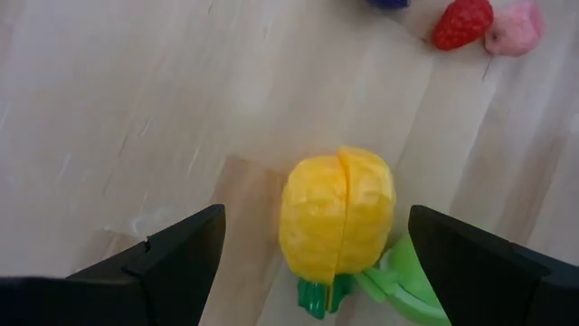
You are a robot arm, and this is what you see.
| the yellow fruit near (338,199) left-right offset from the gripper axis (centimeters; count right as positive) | 0.9 |
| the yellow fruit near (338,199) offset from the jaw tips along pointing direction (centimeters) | 1.3 |
